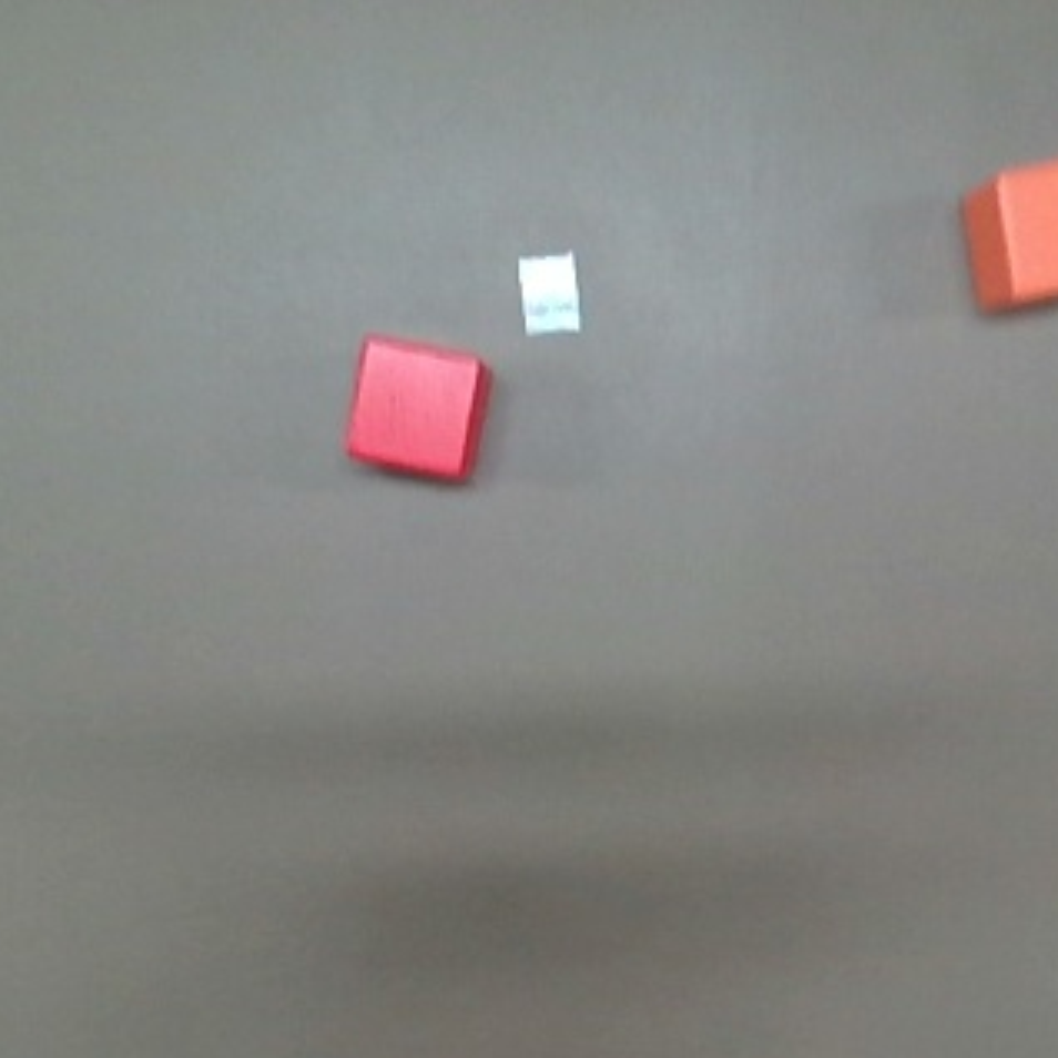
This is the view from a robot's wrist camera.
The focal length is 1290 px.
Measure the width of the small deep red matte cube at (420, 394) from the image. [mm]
51 mm.
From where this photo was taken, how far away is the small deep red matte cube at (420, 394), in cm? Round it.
52 cm.
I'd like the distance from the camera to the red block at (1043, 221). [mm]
521 mm.
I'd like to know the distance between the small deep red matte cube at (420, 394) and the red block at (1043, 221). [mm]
261 mm.
